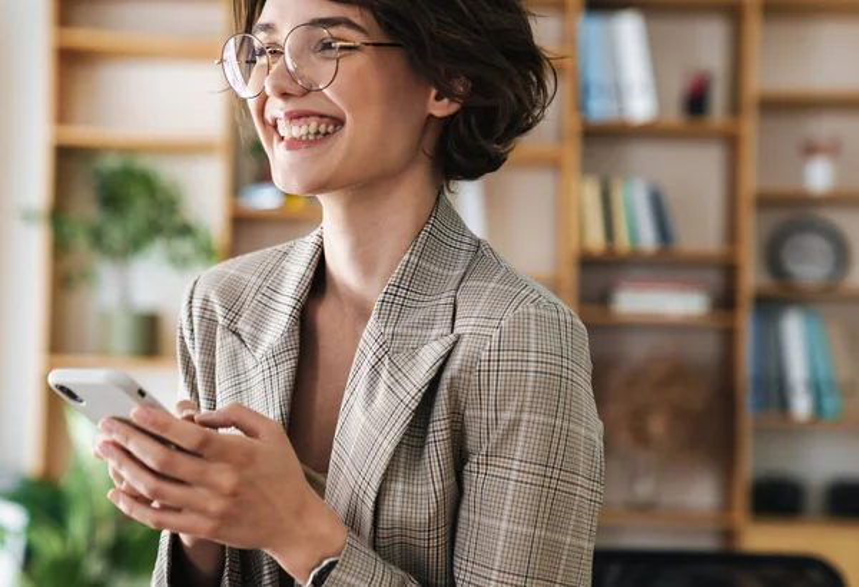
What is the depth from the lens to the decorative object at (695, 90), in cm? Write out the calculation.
Opposite edges: (699, 69), (695, 117)
Actual size across the line of sight ≈ 18.0 cm
Size in pixels = sqrt((699 - 695)^2 + (117 - 69)^2) = 48 px
Focal length ≈ 1120 px
Depth = focal length * actual size / size in pixels = 1120 * 18.0 / 48 = 420.0 cm
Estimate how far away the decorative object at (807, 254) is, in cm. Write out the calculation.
Opposite edges: (765, 250), (849, 250)
Actual size across the line of sight ≈ 32.1 cm
Size in pixels = 849 - 765 = 84 px
Depth = focal length * actual size / size in pixels = 1120 * 32.1 / 84 = 428.0 cm
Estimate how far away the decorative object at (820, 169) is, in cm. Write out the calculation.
Opposite edges: (820, 139), (820, 192)
Actual size across the line of sight ≈ 20.0 cm
Size in pixels = 192 - 139 = 53 px
Depth = focal length * actual size / size in pixels = 1120 * 20.0 / 53 = 422.6 cm
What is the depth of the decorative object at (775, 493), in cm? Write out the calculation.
Opposite edges: (751, 496), (805, 495)
Actual size across the line of sight ≈ 20.2 cm
Size in pixels = sqrt((805 - 751)^2 + (496 - 495)^2) = 54 px
Depth = focal length * actual size / size in pixels = 1120 * 20.2 / 54 = 419.0 cm
